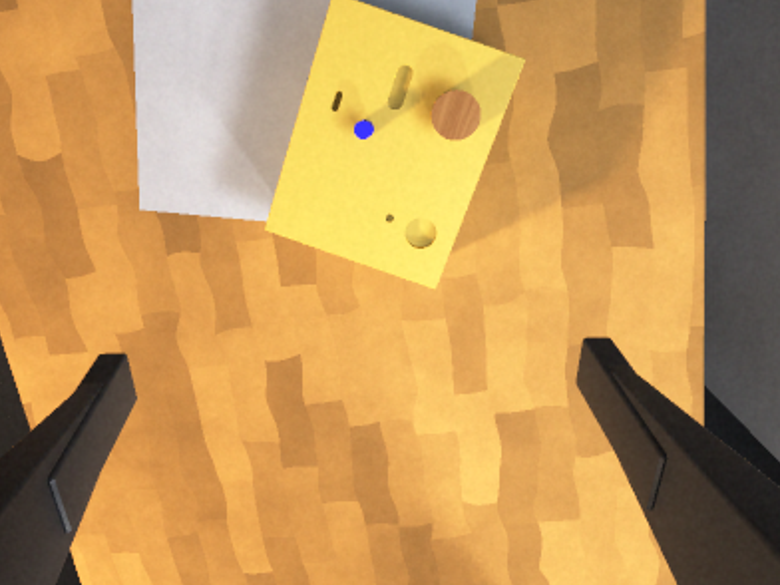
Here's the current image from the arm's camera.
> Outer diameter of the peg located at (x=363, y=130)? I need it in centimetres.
1
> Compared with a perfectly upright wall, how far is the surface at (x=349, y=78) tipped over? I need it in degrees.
90
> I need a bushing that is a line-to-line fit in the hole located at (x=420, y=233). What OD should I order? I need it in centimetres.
2
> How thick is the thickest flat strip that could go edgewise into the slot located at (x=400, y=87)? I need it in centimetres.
1
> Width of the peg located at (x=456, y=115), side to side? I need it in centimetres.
3
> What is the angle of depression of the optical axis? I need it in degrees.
71
